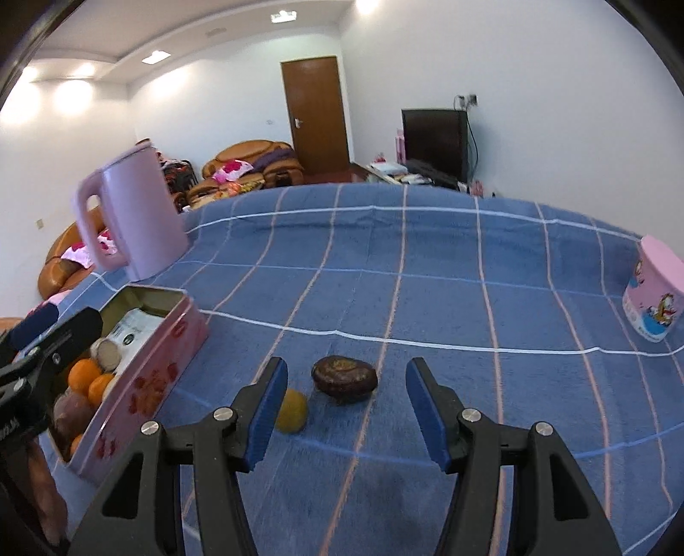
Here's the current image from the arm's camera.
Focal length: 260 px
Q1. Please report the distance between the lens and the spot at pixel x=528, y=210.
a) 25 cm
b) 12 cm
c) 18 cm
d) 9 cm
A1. a

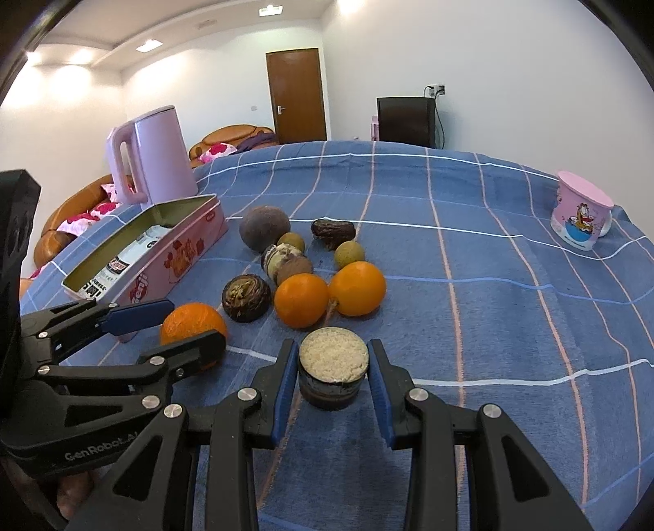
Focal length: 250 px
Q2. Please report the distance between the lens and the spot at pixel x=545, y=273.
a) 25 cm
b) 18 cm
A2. b

